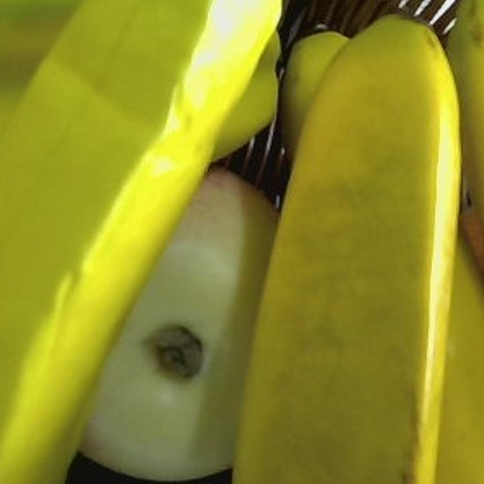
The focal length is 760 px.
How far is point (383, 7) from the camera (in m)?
0.23
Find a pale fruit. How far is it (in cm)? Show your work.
Position in the image: (170, 358)
Edge pixels: (148, 478), (237, 178)
Size in the image = √((237 − 148)² + (478 − 178)²) = 313 px
Actual size ≈ 7.4 cm
Distance = focal length × actual size ÷ size in the image = 760 × 7.4 ÷ 313 = 18.0 cm
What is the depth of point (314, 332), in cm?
14.8
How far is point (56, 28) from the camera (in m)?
0.17
